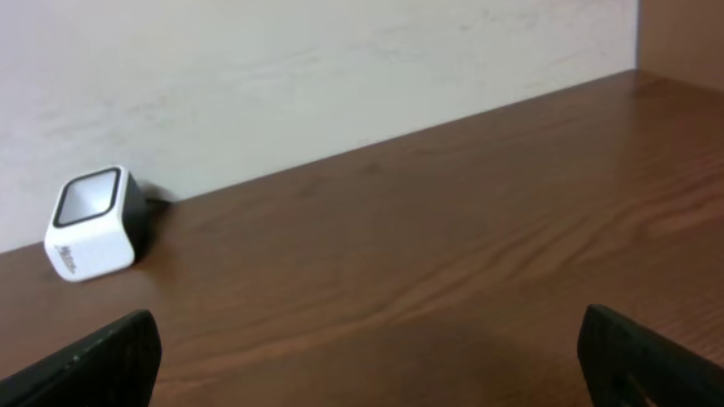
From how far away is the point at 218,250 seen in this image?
46.8 cm

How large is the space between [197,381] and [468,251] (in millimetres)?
243

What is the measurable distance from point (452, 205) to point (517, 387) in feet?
0.69

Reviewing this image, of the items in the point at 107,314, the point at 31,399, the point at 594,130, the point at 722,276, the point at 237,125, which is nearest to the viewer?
the point at 31,399

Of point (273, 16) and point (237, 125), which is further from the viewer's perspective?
point (237, 125)

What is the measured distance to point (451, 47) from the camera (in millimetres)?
569

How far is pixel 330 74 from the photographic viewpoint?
556mm

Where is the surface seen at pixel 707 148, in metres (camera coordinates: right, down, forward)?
(0.349, -0.055, 0.416)

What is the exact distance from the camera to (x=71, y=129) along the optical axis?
0.53 m

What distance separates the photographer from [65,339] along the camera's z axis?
39.6 centimetres

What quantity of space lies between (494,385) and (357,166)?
14.02 inches

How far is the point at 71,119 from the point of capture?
52.5cm

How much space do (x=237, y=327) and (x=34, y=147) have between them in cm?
40.5

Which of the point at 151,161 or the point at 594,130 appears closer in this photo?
the point at 594,130

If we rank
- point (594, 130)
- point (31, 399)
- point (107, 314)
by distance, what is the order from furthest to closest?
point (594, 130), point (107, 314), point (31, 399)

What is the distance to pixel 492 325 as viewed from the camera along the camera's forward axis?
30.0 cm

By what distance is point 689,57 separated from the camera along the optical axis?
0.54 m

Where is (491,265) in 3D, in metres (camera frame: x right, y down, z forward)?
(0.108, 0.052, 0.349)

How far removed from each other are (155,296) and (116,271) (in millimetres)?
95

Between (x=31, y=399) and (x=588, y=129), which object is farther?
(x=588, y=129)

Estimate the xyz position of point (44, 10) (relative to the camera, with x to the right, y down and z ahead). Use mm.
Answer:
(-362, -219, 466)

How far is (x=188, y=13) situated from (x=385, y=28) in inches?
9.61

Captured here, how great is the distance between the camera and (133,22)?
0.49 metres
